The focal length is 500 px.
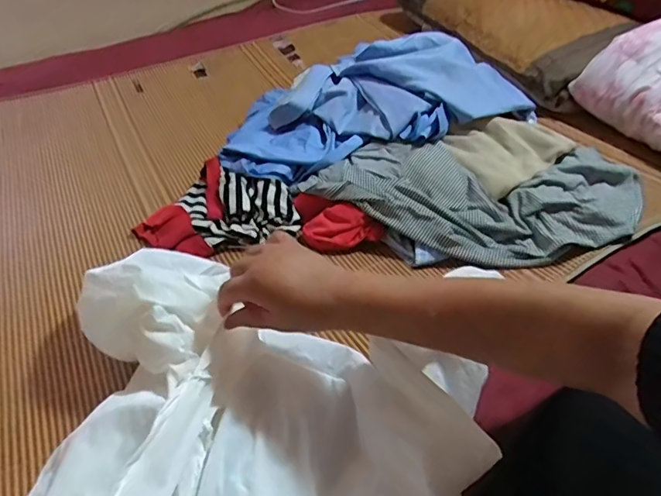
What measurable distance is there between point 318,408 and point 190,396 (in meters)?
0.121

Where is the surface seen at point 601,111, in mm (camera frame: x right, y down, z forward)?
(466, -235, 860)

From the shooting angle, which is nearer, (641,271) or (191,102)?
(641,271)

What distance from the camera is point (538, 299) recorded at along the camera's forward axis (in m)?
0.355

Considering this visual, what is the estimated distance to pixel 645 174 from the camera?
2.457 ft

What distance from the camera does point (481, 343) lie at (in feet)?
1.265

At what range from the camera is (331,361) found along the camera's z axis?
0.510 metres

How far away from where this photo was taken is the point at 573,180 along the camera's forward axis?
2.336ft

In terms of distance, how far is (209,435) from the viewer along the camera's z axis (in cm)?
44.2

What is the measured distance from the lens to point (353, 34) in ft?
4.140

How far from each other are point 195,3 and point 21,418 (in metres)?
1.769

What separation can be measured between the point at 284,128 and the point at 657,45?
24.68 inches

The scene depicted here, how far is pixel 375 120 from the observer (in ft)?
2.582

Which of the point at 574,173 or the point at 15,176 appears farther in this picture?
the point at 15,176

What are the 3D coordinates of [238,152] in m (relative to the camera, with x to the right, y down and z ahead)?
(-0.143, -0.150, 0.781)

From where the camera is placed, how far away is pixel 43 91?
1056mm

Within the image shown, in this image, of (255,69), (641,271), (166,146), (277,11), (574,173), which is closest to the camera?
(641,271)

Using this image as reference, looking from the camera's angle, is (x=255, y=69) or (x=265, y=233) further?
(x=255, y=69)

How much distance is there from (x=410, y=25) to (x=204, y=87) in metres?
0.543

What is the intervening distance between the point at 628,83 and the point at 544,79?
0.140 m

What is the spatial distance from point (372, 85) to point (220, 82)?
1.388ft

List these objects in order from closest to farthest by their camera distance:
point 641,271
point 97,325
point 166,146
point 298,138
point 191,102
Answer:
point 97,325 → point 641,271 → point 298,138 → point 166,146 → point 191,102

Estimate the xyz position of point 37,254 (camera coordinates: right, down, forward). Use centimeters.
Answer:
(-40.2, 0.9, 68.5)
